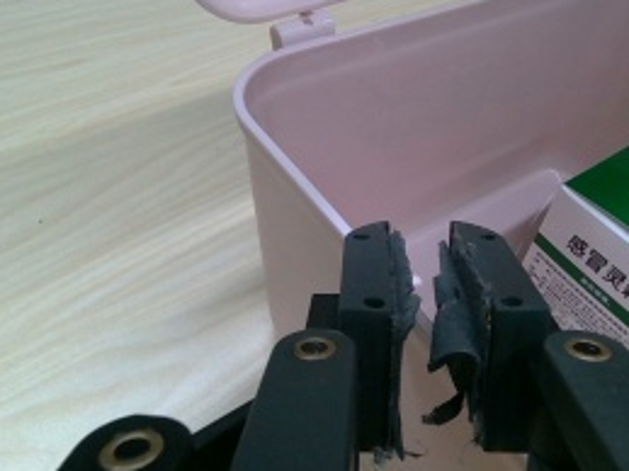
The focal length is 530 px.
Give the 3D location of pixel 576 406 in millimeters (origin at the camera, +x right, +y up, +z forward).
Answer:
(31, -20, 58)

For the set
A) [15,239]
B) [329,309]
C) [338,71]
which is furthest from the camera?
[15,239]

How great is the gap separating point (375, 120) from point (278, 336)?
10.5 centimetres

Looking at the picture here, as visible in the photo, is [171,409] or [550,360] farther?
[171,409]

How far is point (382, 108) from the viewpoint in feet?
0.657

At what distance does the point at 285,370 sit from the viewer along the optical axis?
0.068 m

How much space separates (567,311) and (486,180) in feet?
0.285

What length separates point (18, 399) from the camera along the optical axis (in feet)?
0.747

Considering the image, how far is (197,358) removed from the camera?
23.8cm

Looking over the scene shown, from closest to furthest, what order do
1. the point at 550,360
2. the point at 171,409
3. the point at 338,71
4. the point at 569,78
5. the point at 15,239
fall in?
the point at 550,360 < the point at 338,71 < the point at 171,409 < the point at 569,78 < the point at 15,239

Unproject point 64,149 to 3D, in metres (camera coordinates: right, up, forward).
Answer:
(-0.143, 0.050, 0.324)

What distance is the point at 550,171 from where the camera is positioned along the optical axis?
11.58 inches

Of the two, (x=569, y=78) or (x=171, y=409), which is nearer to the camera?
(x=171, y=409)

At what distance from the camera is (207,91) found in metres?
0.363

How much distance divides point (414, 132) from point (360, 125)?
1.28 inches

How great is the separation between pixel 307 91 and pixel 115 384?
14.7 cm

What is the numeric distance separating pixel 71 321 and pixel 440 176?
0.601 feet

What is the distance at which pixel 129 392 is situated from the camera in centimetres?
22.9

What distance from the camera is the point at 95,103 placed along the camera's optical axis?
1.157 feet

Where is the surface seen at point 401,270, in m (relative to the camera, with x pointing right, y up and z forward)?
(0.016, -0.006, 0.094)

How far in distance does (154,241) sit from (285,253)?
0.132 metres

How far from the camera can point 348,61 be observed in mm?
178

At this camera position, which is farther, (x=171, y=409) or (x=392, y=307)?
(x=171, y=409)
